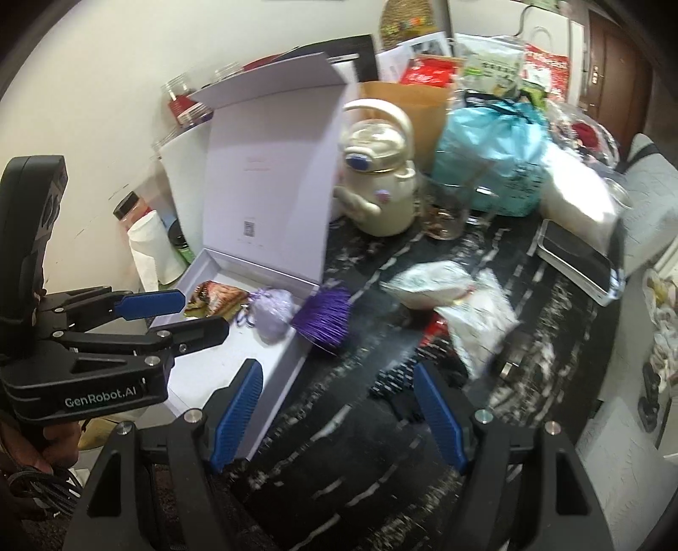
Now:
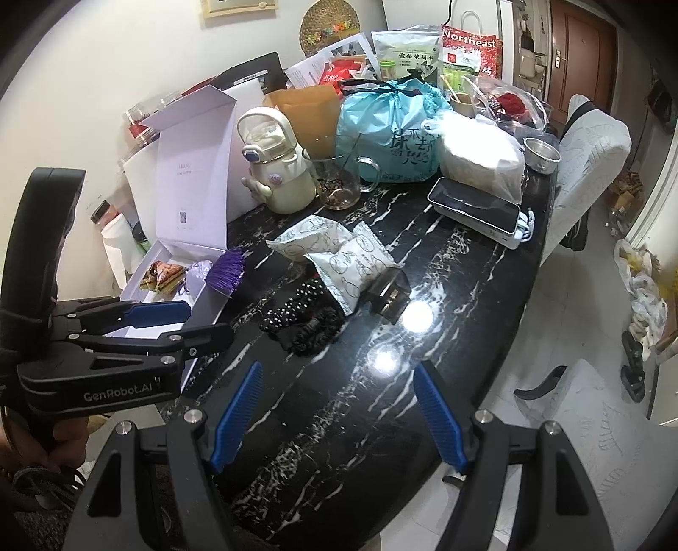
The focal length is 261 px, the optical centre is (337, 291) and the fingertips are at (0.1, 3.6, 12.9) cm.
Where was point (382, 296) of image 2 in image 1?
[508, 360]
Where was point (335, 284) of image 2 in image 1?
[465, 346]
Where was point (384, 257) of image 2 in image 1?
[512, 315]
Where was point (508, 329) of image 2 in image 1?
[596, 391]
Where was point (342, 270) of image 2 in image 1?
[478, 333]
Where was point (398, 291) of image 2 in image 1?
[522, 354]
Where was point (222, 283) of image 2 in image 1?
[321, 334]
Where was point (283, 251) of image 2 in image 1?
[403, 298]
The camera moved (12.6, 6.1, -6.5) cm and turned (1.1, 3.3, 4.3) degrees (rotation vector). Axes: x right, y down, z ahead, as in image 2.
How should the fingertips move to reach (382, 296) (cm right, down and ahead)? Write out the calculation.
In image 1: (508, 360)
Lens distortion: too large to triangulate
Depth by eye ≈ 29.2 cm
Right of the camera = (x - centre x) × depth / focal length = (382 - 337) × 29.2 / 261 = 5.0 cm
Down from the camera = (y - centre y) × depth / focal length = (296 - 291) × 29.2 / 261 = 0.6 cm
Offset = (right, down, depth) - fingertips = (5.0, 0.6, 29.2) - (0.1, 3.6, 12.9) = (4.9, -3.0, 16.3) cm
Between the fingers? no
